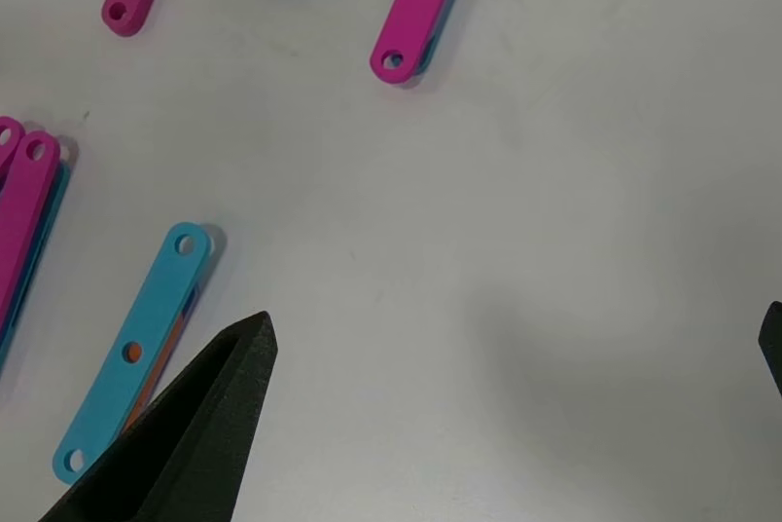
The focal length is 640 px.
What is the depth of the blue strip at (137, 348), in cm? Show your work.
Real size ≈ 11.8 cm
Edge pixels: (69, 483), (200, 227)
Size in the image = √((200 - 69)² + (483 - 227)²) = 288 px
Depth = focal length · real size / size in the image = 640 · 11.8 / 288 = 26.2 cm
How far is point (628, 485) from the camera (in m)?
0.237
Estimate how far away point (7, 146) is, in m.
0.286
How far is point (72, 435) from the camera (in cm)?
26.1
